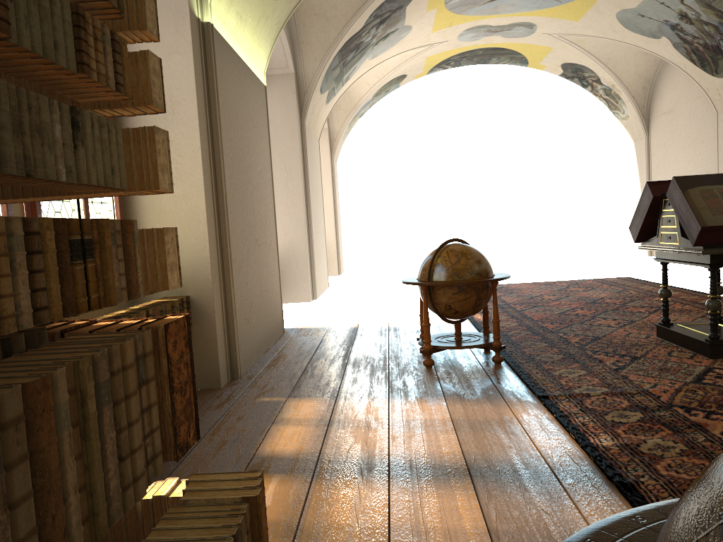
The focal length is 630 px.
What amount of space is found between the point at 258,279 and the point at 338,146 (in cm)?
1517

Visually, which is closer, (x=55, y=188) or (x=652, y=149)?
(x=55, y=188)

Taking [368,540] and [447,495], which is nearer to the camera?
[368,540]

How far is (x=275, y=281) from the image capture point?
32.2 ft

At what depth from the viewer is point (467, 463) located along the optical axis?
13.9 feet

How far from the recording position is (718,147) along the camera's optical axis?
56.8 feet

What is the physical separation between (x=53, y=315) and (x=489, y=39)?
20.9m

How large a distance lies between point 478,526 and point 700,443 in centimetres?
191

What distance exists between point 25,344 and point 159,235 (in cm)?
65

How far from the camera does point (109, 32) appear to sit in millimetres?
2240

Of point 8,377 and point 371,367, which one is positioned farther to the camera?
point 371,367

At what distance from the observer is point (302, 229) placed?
1448cm

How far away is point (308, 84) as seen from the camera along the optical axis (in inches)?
567

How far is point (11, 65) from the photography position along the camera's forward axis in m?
1.88

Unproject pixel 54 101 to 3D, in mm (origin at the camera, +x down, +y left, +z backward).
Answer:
(-569, 961, -1960)

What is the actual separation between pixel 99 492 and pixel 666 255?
7.19 metres

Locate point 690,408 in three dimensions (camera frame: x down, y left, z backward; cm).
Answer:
(100, -264, -502)

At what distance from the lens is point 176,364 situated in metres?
2.65

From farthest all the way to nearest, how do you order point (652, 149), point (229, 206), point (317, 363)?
1. point (652, 149)
2. point (317, 363)
3. point (229, 206)

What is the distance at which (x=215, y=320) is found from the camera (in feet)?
22.1

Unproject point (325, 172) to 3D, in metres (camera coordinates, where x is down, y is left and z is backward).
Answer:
(-3.93, 1.26, -22.15)

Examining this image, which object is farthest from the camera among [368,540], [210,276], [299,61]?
[299,61]

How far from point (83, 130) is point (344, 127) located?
20587 millimetres
